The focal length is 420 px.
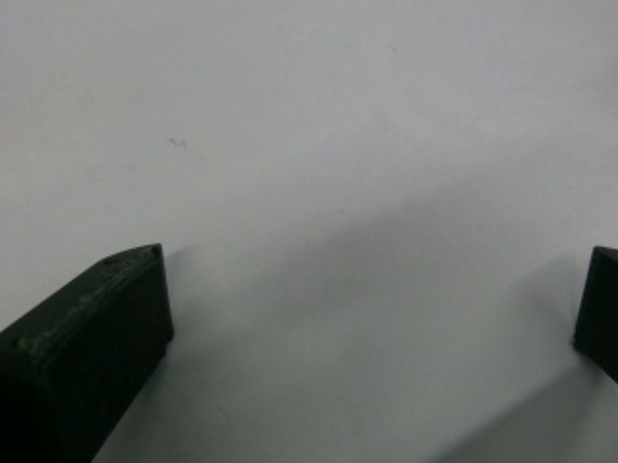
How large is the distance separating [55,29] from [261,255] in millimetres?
118

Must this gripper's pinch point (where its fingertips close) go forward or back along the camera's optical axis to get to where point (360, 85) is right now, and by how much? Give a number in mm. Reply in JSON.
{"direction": "forward", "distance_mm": 21}

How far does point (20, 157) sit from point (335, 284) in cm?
10.3

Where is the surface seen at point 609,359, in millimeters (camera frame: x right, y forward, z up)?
(57, 75, -24)

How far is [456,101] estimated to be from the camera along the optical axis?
12.8 cm

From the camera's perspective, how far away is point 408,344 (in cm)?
9.8

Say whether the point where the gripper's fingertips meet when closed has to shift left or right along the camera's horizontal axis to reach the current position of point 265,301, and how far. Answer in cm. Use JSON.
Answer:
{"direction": "left", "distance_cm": 2.8}

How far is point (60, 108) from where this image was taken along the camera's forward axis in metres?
0.14

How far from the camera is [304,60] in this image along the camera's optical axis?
14.0 cm

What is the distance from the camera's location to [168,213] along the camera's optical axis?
0.389 feet

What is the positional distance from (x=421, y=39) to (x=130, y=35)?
10.1 cm

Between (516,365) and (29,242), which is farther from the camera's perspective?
(29,242)

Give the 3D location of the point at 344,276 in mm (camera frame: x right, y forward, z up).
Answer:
(9, 107, -12)

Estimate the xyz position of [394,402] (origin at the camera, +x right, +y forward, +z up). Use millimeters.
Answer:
(20, 93, -39)

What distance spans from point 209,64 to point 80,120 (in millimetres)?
44

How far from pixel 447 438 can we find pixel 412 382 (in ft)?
0.04

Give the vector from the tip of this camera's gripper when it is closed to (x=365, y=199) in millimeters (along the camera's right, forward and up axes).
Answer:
(-1, 3, 16)

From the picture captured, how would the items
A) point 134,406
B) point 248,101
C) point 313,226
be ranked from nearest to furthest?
point 134,406, point 313,226, point 248,101

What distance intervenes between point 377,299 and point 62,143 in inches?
4.15

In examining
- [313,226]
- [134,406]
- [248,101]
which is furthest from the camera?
[248,101]

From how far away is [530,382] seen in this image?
0.09 m

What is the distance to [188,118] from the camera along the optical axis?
132 mm

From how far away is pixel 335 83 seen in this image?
5.29 inches

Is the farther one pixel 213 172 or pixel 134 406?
pixel 213 172

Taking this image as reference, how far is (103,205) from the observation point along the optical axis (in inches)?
4.78

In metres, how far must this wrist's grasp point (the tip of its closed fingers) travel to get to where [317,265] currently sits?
0.01
